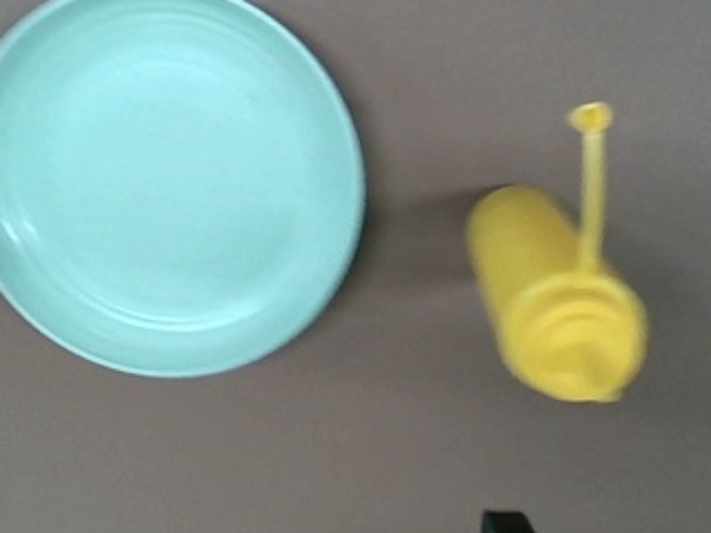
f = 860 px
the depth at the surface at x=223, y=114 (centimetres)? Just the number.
41.9
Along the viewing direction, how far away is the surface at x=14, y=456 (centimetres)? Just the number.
48.7
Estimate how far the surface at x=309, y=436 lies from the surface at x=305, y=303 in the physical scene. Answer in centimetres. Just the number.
9.0
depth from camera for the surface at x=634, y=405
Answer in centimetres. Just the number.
46.9
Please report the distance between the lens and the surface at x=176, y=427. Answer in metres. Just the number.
0.479
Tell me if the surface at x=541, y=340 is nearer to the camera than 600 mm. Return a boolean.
True
